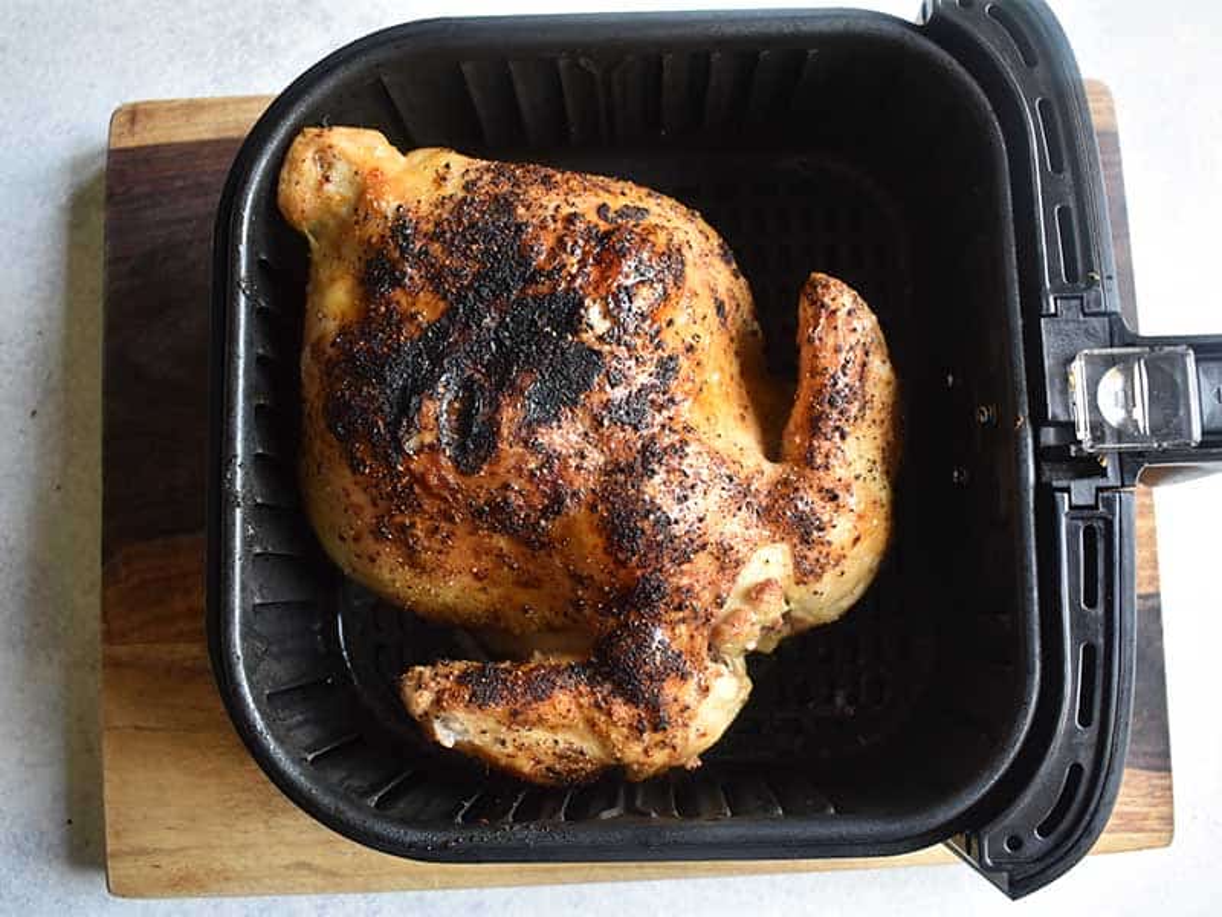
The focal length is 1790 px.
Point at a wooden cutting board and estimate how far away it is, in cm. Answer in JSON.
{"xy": [156, 573], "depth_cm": 60.6}
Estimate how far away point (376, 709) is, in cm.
59.8
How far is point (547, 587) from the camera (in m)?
0.54
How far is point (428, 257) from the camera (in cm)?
53.5
